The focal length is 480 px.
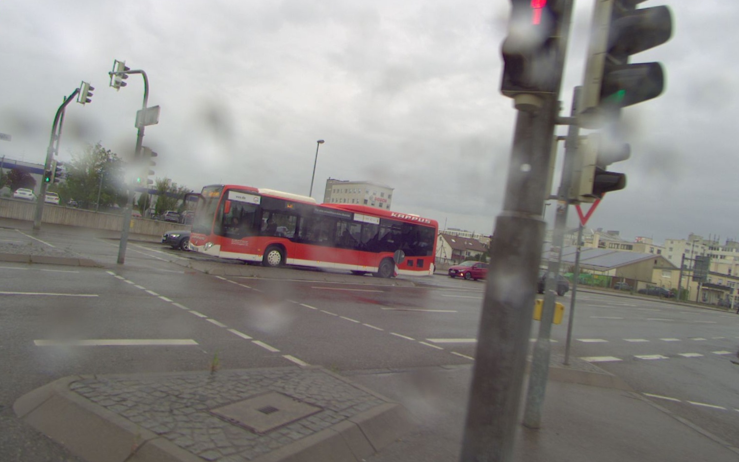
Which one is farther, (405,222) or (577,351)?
(405,222)

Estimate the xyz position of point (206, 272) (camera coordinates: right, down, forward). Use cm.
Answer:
(-487, 120, 1441)

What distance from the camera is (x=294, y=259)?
19885 mm

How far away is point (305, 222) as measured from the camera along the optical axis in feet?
75.3

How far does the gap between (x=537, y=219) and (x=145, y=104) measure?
13970 millimetres

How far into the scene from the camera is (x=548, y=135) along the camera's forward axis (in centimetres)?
255

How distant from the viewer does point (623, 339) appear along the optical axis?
14808 millimetres

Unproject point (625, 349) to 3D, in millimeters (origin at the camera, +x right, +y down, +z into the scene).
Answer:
(6548, 2909, 12502)

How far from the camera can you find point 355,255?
21861 millimetres

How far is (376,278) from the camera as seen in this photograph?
811 inches

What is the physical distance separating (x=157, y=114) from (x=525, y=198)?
43.1 ft

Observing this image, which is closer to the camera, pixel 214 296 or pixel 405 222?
pixel 214 296

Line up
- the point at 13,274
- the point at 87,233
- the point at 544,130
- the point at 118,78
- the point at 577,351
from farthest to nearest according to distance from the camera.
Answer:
the point at 87,233
the point at 118,78
the point at 577,351
the point at 13,274
the point at 544,130

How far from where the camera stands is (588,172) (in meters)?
4.56

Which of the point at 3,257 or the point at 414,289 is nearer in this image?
the point at 3,257

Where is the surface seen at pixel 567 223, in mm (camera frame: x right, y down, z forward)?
(1909, -71, 4691)

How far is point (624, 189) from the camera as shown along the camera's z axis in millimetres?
4512

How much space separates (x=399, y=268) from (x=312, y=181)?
51.7 feet

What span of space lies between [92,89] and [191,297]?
51.4 ft

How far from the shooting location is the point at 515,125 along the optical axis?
2.64 m

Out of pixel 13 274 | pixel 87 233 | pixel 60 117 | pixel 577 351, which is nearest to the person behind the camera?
pixel 13 274

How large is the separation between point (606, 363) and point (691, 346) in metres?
8.61

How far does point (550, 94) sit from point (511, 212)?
60 cm
